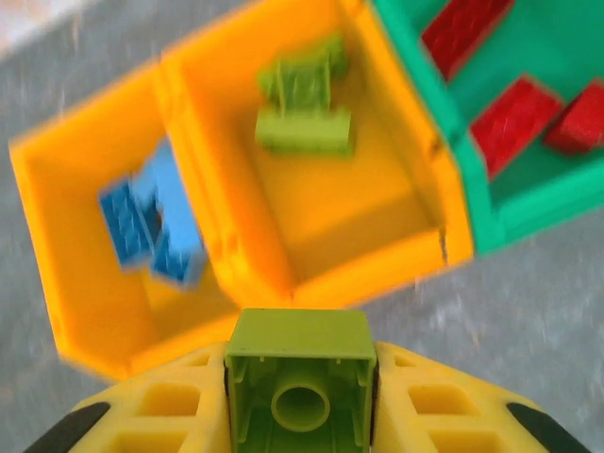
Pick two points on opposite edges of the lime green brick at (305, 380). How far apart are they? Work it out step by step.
Physical span ≈ 3.0 cm
Edges: (226, 380), (375, 380)
Apparent span = 375 - 226 = 149 px
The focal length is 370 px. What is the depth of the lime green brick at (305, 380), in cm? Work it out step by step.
Distance = focal length · physical span / apparent span = 370 · 3.0 / 149 = 7.4 cm
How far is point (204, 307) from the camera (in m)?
0.276
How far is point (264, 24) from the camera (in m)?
0.213
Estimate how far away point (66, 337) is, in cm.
21.5
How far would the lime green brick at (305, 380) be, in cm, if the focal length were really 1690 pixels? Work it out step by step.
Distance = focal length · physical span / apparent span = 1690 · 3.0 / 149 = 34.0 cm
